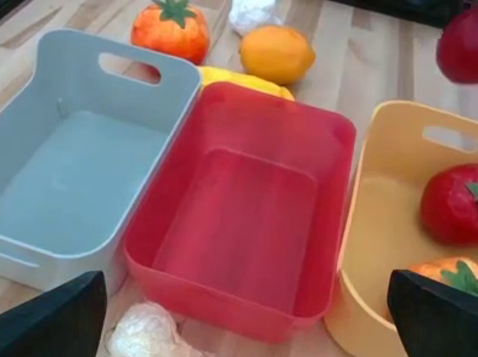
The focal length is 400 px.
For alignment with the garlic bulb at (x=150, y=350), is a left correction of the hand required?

Yes.

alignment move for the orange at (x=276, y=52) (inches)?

2.1 inches to the right, 3.2 inches up.

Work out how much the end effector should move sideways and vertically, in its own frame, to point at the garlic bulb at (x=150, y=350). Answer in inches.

1.8 inches to the left, 3.6 inches down.

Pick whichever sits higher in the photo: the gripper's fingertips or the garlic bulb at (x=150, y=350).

The gripper's fingertips.

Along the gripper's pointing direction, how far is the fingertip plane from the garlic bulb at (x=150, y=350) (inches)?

3.6 inches.

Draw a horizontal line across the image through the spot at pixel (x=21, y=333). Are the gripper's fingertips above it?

Yes.

